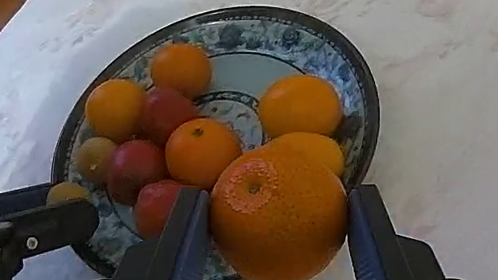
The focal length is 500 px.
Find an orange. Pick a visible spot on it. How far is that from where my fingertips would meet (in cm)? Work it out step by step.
Where the fingertips would meet: at (284, 208), depth ≈ 12.9 cm
Orange: at (279, 216), depth ≈ 10.8 cm
Ahead = object depth - fingertip depth = 10.8 - 12.9 = -2.1 cm
Right of the fingertips ≈ -0.1 cm
Down from the fingertips ≈ -0.4 cm
Total distance = sqrt(ahead^2 + right^2 + down^2) = sqrt((-2.1)^2 + (-0.1)^2 + (-0.4)^2) = 2.1 cm
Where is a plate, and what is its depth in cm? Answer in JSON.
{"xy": [354, 55], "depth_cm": 25.1}
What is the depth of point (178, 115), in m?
0.244
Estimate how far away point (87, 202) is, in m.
0.198
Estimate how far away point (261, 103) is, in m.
0.233
